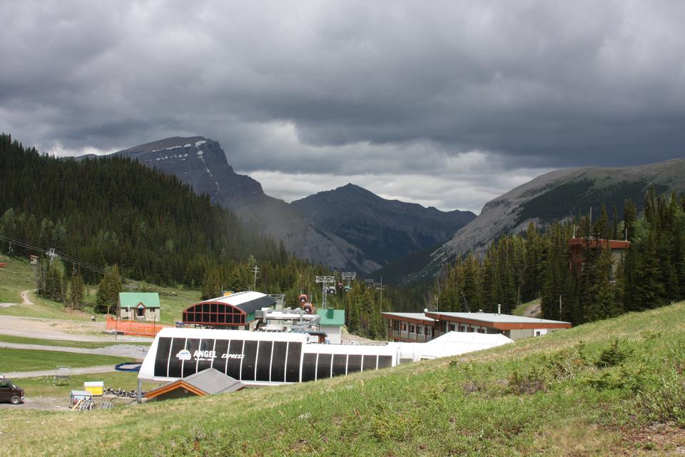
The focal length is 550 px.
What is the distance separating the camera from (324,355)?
1687 inches

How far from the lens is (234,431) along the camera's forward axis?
54.6 feet

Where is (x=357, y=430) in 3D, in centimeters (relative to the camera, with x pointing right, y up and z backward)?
(41, -539, -1470)

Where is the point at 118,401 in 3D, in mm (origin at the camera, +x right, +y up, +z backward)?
(-16833, -13021, -41500)

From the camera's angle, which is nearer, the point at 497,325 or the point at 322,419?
the point at 322,419

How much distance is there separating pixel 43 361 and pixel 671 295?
7767 cm

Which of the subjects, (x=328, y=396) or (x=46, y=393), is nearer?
(x=328, y=396)

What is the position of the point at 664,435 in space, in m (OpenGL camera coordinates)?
(6.44, -4.15, -11.03)

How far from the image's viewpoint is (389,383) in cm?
1989

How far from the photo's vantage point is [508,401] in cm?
1475

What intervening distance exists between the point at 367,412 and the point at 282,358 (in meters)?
28.3

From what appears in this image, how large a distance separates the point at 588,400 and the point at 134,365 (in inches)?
2371

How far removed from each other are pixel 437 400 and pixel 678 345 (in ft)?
28.1

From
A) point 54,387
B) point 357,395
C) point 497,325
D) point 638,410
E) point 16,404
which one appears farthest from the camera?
point 497,325

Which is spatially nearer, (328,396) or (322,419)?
(322,419)

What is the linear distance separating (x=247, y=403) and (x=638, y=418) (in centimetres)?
1579

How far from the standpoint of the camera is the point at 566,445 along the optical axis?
11.4 m

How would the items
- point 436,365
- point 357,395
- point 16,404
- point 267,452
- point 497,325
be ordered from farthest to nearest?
1. point 497,325
2. point 16,404
3. point 436,365
4. point 357,395
5. point 267,452

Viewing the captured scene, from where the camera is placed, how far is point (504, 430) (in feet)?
42.0

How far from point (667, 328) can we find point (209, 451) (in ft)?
72.6

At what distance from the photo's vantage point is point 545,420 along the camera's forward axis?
12875mm

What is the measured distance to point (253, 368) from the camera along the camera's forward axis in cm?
4331

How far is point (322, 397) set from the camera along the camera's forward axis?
19.1 metres
